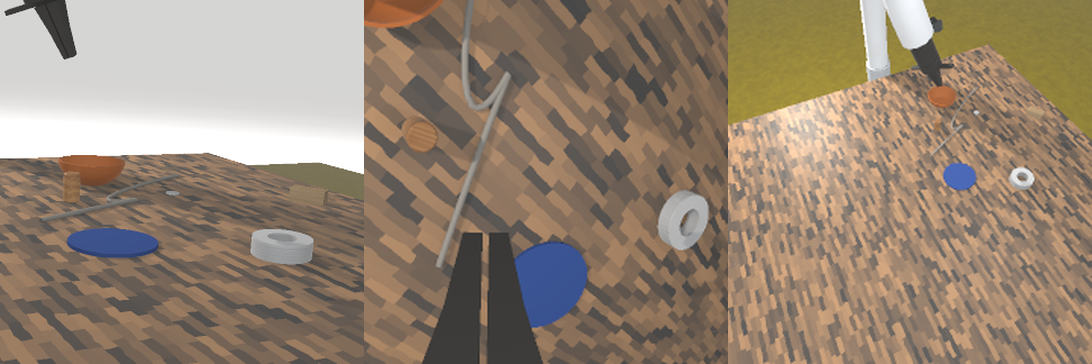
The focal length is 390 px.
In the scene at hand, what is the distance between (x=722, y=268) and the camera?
0.511 m

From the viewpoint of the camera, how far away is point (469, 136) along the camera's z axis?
302 mm

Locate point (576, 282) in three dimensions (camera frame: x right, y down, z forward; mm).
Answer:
(32, 100, 387)

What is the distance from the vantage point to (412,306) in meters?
0.319

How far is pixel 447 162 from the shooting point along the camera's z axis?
29.9 centimetres

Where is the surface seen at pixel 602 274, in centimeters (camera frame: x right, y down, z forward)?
(6.0, 9.7, 40.5)

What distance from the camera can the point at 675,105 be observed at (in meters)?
0.391

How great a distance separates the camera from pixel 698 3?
0.376m

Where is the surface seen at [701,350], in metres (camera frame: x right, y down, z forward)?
(0.253, 0.264, 0.557)

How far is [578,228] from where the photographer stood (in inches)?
14.72

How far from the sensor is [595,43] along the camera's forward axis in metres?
0.331

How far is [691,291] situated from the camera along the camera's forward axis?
490 millimetres
